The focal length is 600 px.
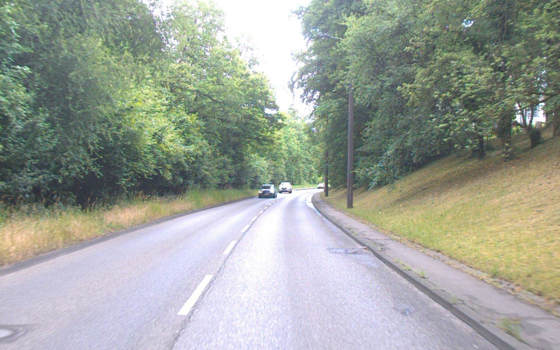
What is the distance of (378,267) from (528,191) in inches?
260

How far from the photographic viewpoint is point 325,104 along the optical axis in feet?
154

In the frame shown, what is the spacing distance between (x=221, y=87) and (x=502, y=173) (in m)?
28.8

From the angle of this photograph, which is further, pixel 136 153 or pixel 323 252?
pixel 136 153

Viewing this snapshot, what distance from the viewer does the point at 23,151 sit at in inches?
561

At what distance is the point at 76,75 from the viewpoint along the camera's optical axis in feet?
49.9

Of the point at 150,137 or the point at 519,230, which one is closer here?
the point at 519,230

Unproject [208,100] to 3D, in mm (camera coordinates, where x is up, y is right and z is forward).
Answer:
(5349, -5410, 45797)

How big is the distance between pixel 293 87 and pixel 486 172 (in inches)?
1326

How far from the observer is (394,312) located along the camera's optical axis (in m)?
7.40

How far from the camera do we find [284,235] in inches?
720

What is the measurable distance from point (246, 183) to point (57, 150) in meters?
53.7

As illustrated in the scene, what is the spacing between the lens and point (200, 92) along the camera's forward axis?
45574mm

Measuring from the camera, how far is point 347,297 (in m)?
8.36

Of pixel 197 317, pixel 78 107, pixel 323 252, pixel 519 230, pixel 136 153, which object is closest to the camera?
pixel 197 317

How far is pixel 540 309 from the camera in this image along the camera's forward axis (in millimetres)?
7006

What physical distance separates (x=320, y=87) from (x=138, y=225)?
31629 millimetres

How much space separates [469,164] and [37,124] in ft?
67.2

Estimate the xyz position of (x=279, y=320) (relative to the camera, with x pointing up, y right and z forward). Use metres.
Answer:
(-1.59, -0.01, 6.92)

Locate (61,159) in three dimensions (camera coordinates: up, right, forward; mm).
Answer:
(394, -5890, 16296)

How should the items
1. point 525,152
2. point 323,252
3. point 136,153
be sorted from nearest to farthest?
point 323,252 → point 136,153 → point 525,152

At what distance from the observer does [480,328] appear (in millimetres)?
6474
